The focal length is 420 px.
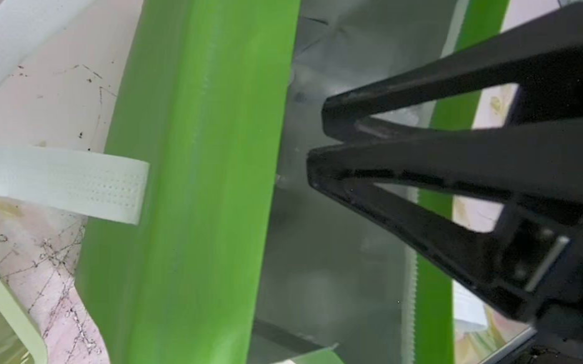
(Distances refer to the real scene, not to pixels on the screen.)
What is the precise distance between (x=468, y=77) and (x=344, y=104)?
0.041 m

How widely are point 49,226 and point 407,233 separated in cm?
28.6

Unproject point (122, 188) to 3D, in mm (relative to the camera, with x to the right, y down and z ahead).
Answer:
(-61, 2, 142)

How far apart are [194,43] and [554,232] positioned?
4.31 inches

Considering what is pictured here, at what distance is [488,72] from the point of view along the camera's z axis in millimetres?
157

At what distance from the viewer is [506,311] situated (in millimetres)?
147

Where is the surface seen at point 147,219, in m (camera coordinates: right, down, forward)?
(-0.047, 0.011, 0.131)

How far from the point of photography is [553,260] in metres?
0.130

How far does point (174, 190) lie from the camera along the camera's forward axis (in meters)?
0.128

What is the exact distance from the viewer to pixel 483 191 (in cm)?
13.7

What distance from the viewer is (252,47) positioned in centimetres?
13.8

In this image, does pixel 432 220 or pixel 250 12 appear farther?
pixel 432 220

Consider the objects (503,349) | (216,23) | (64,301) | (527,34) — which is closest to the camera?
(216,23)

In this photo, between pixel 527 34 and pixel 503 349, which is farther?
pixel 503 349

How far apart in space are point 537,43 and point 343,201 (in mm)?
74

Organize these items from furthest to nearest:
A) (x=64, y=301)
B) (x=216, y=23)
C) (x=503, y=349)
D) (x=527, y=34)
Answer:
(x=503, y=349), (x=64, y=301), (x=527, y=34), (x=216, y=23)

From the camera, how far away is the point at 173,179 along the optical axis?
12.8 centimetres

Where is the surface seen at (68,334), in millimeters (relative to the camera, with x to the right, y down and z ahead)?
(-187, 122, 317)

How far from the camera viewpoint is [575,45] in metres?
0.149

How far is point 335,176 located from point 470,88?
0.050 m

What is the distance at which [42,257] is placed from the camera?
1.024 feet

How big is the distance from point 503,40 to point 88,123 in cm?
30.0

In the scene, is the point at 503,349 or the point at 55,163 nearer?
the point at 55,163
